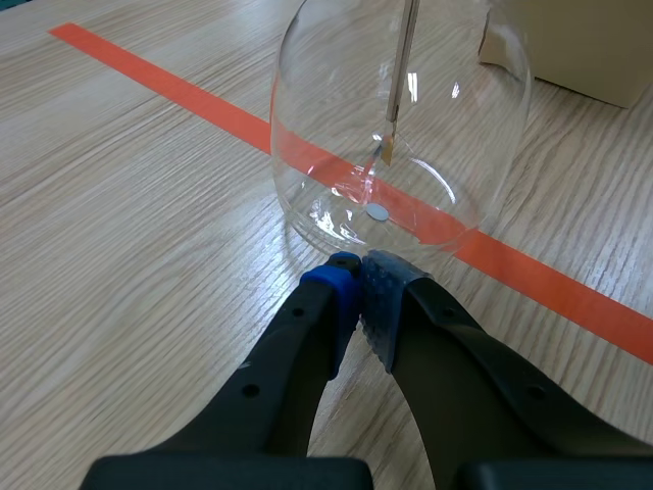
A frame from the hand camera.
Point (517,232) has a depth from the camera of 18 centimetres.
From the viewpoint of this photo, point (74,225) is 18 centimetres away.
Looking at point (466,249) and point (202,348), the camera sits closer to point (202,348).
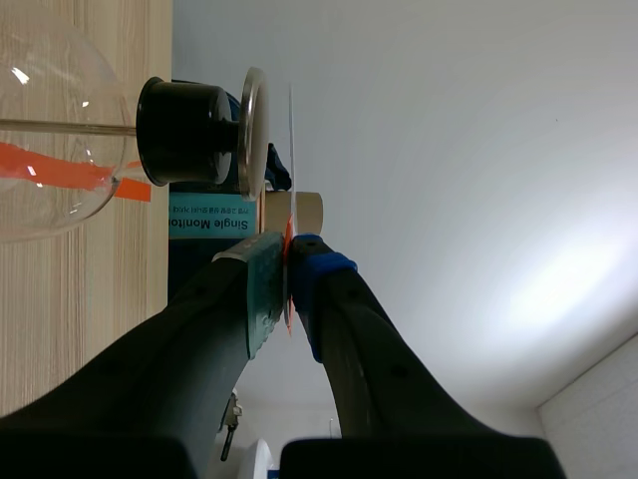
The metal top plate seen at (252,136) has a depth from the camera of 13 centimetres.
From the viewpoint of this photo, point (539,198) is 113 centimetres away.
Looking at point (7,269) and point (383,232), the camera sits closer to point (7,269).
